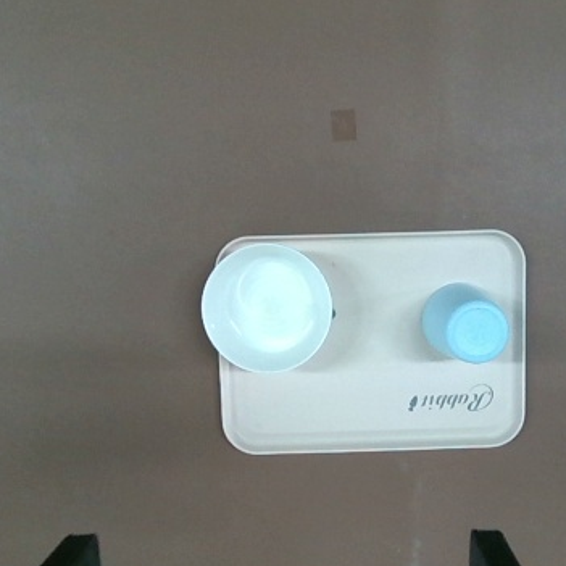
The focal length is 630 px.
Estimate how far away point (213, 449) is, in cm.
64.2
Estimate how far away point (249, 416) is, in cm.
63.7
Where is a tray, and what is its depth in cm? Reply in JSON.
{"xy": [373, 412], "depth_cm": 63.8}
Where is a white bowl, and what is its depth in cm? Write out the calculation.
Pixel: (268, 308)
Opposite edges: (202, 307), (331, 307)
Size in the image = 331 - 202 = 129 px
Physical size ~ 11.9 cm
Depth = focal length * physical size / size in the image = 630 * 11.9 / 129 = 58.1 cm
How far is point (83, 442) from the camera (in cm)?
64.0
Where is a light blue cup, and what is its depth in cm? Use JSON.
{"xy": [465, 321], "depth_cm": 53.6}
